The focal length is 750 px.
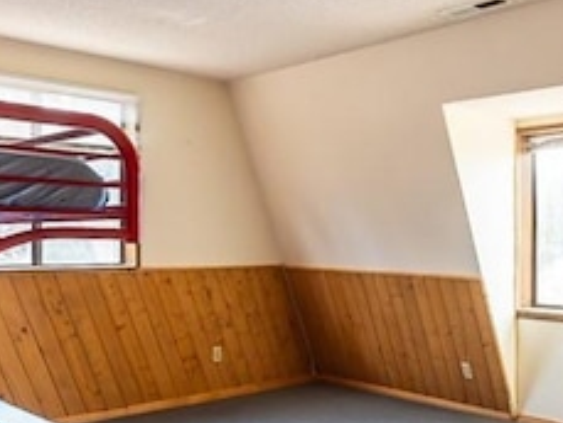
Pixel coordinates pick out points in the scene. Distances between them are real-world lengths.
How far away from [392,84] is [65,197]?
2352 millimetres

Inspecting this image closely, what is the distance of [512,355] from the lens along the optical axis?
4520 millimetres

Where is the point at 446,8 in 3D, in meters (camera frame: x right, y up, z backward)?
(0.77, 0.93, -3.43)

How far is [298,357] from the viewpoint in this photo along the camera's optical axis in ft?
19.3

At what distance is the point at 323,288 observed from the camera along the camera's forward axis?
217 inches

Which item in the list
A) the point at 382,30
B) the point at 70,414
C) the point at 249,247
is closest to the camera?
the point at 382,30

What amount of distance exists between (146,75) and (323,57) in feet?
4.07

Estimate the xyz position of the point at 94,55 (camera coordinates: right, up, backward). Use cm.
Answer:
(-108, 92, -475)

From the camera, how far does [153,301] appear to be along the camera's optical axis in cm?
507

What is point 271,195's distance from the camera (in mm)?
5560

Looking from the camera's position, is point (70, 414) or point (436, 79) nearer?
point (436, 79)

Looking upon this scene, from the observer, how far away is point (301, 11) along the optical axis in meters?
3.58

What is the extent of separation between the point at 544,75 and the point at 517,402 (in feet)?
6.98

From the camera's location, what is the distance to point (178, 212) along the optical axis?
522 centimetres

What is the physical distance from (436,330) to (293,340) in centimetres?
142

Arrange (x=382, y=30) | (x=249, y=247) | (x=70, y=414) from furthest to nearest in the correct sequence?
(x=249, y=247), (x=70, y=414), (x=382, y=30)

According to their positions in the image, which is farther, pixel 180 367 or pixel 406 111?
pixel 180 367

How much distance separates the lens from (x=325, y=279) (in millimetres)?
5459

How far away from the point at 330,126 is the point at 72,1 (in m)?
1.74

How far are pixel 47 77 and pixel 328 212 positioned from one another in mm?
1908

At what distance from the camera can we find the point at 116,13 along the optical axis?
3779 millimetres

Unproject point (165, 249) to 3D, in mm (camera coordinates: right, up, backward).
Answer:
(-742, -265, -5158)

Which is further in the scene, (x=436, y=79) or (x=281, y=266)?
(x=281, y=266)
